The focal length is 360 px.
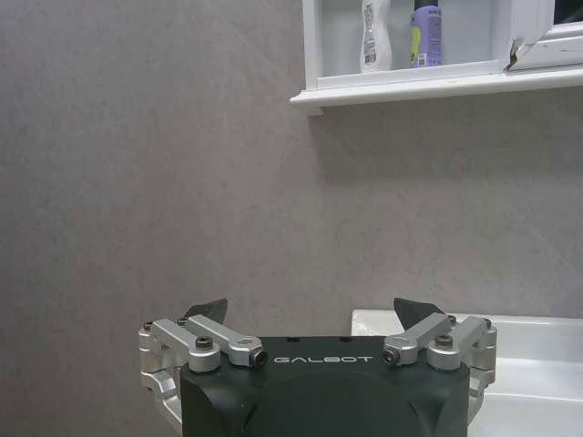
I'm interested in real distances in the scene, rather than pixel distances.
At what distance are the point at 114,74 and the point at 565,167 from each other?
0.846m

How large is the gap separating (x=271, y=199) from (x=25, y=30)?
64.9 cm

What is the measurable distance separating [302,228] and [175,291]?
1.054ft

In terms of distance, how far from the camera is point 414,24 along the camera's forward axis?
0.536 m

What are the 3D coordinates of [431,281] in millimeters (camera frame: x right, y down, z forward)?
(251, 108, 646)

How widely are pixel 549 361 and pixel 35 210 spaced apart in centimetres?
108.6

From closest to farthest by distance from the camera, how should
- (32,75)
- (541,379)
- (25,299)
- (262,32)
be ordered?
1. (541,379)
2. (262,32)
3. (32,75)
4. (25,299)

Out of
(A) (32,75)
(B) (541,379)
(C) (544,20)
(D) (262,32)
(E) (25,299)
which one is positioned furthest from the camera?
(E) (25,299)

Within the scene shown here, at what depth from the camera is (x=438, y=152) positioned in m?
0.609

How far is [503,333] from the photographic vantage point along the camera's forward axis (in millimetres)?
603

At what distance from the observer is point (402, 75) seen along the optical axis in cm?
50.6

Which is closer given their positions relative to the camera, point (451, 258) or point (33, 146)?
point (451, 258)

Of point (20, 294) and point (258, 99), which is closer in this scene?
point (258, 99)

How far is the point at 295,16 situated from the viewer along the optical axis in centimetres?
62.9

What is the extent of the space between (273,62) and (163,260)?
1.521 ft

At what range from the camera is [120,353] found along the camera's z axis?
837mm

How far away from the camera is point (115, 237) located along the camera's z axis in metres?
0.789

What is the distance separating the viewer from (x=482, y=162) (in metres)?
0.595

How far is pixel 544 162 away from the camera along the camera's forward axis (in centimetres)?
57.3

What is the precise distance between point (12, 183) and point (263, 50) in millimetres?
669

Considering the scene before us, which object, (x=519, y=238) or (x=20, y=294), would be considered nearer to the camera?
(x=519, y=238)

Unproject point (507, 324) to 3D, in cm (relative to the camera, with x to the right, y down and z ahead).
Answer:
(36.6, 17.4, 60.3)

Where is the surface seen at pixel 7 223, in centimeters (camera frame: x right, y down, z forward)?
(-68.7, 0.3, 85.2)
